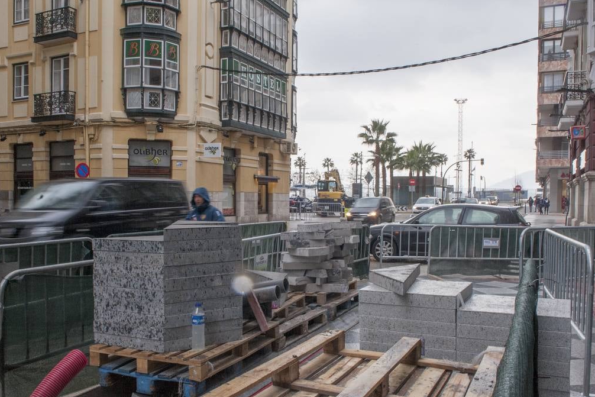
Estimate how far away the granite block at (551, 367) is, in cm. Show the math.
Edge pixels: (536, 368), (570, 369)
Actual size ≈ 23.5 cm
Size in pixels = √((570 − 536)² + (369 − 368)²) = 34 px
Focal length ≈ 560 px
Depth = focal length × actual size ÷ size in pixels = 560 × 23.5 ÷ 34 = 387.1 cm
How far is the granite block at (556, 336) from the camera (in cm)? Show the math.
Edge pixels: (537, 336), (571, 338)
Actual size ≈ 24.1 cm
Size in pixels = √((571 − 537)² + (338 − 336)²) = 34 px
Depth = focal length × actual size ÷ size in pixels = 560 × 24.1 ÷ 34 = 396.9 cm
